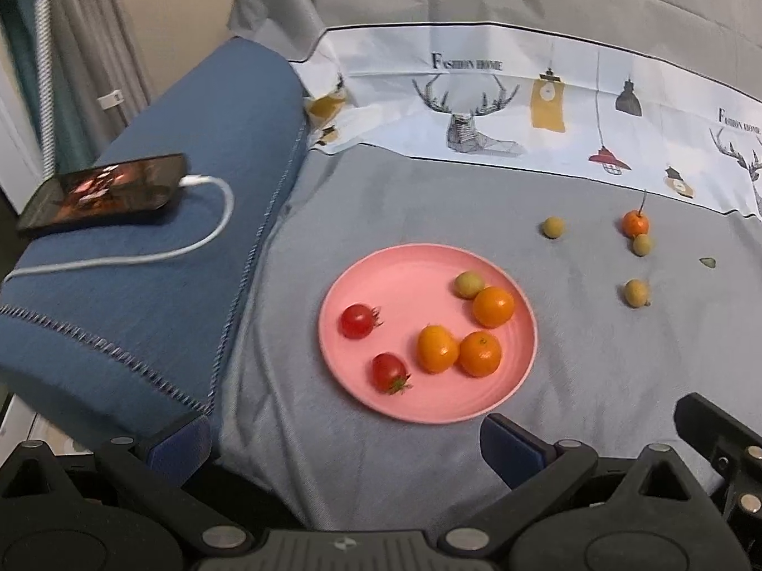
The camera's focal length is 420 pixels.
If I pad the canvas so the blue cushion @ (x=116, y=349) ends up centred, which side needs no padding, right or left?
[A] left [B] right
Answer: [B]
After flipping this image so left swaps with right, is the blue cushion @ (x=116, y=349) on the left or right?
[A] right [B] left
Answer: [A]
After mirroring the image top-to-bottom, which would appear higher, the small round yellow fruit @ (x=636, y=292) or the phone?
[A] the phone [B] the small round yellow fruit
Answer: [B]
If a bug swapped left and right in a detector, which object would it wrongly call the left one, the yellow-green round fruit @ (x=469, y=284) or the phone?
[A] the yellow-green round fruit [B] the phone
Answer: [A]
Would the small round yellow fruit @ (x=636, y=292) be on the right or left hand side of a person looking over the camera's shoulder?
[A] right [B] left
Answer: [A]
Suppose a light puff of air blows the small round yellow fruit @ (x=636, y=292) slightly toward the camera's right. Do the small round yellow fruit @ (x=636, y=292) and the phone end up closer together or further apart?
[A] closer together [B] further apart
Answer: [B]
